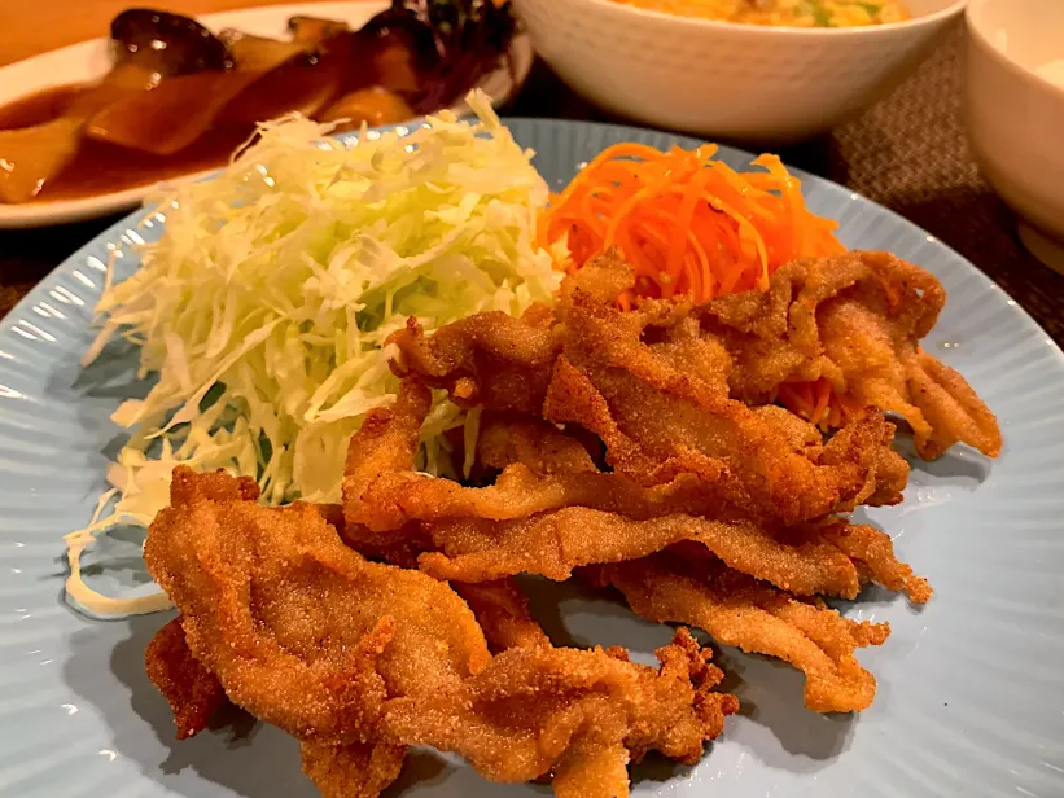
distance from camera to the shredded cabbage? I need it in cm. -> 26.7 centimeters
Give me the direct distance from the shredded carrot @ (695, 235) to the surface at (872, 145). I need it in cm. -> 13.0 centimeters
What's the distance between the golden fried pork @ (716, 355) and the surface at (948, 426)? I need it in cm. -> 5.3 centimeters
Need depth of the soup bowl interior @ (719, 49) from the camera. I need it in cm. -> 31.5 centimeters
